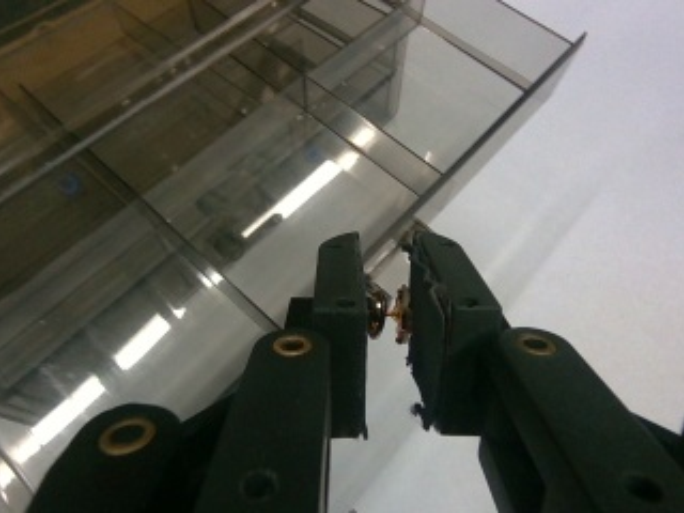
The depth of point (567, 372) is 6.3 centimeters.
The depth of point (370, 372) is 20.1 centimeters.
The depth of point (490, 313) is 7.1 centimeters.
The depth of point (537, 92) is 15.5 centimeters.
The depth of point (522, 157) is 25.9 centimeters.
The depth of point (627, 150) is 26.2 centimeters.
